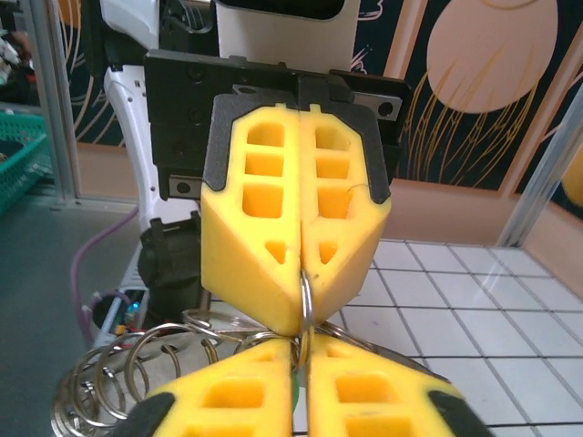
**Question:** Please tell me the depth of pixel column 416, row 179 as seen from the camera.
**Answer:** about 0.796 metres

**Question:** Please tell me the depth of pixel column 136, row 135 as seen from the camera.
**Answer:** about 0.409 metres

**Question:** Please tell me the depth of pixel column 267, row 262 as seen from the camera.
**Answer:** about 0.083 metres

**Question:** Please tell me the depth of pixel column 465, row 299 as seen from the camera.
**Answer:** about 0.637 metres

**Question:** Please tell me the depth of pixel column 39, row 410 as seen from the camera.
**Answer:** about 0.361 metres

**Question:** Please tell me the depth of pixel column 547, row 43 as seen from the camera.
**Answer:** about 0.680 metres

